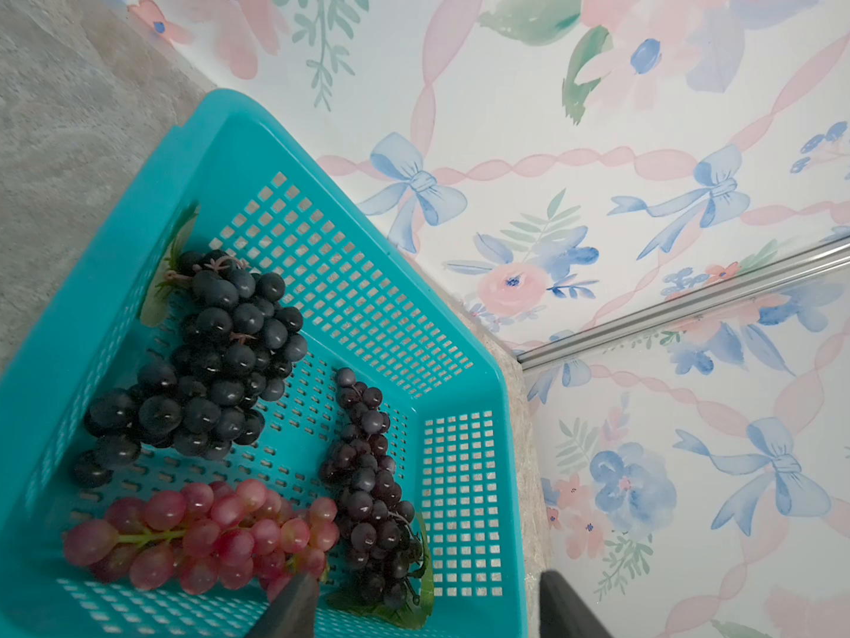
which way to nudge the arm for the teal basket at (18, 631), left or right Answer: Pretty sure it's left.
